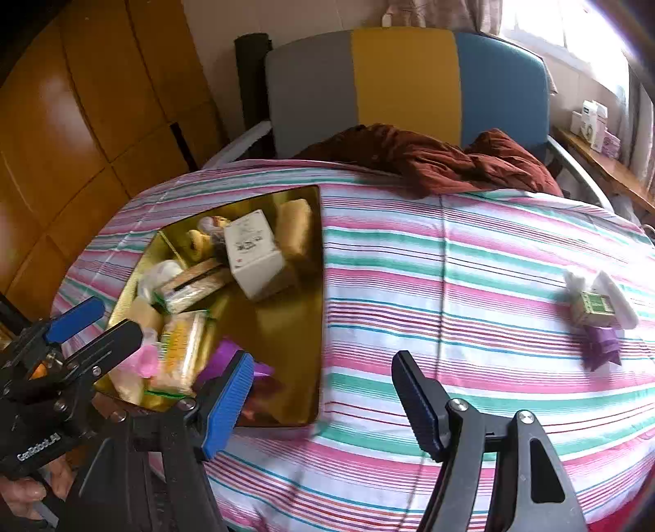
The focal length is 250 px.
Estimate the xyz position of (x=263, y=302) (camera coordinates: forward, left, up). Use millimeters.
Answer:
(270, 64, -18)

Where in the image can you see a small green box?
(596, 306)

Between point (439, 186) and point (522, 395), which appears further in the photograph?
point (439, 186)

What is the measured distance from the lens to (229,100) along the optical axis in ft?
3.538

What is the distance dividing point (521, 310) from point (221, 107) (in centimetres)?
162.5

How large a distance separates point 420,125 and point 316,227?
767mm

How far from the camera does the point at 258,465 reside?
165mm

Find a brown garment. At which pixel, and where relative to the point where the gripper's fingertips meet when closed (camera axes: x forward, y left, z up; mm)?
(434, 161), offset (195, -171, 226)

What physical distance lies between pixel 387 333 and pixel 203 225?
26.2 cm

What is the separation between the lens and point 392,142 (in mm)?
357

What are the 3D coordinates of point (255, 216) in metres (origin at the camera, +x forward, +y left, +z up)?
(0.289, 0.081, 0.083)

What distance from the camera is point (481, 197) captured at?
0.326 metres

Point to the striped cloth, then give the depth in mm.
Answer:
(470, 253), 264 mm

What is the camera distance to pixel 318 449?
16.7 cm

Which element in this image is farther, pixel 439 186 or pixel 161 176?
pixel 161 176

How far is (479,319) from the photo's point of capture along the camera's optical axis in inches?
8.32

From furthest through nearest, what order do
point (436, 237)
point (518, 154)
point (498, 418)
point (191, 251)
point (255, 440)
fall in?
1. point (518, 154)
2. point (191, 251)
3. point (436, 237)
4. point (255, 440)
5. point (498, 418)

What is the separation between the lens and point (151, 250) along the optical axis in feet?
1.066

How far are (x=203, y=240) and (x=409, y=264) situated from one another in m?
0.255

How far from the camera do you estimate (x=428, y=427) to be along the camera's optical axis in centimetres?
7.0
